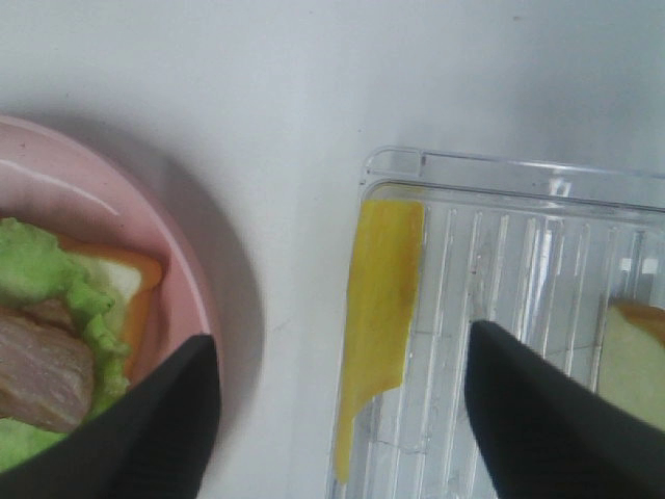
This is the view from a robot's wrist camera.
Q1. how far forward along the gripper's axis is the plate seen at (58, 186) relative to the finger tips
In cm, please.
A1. Approx. 12.0 cm.

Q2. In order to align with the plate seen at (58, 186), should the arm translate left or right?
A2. Left.

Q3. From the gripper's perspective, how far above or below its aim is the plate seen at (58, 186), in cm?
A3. 0.9 cm up.

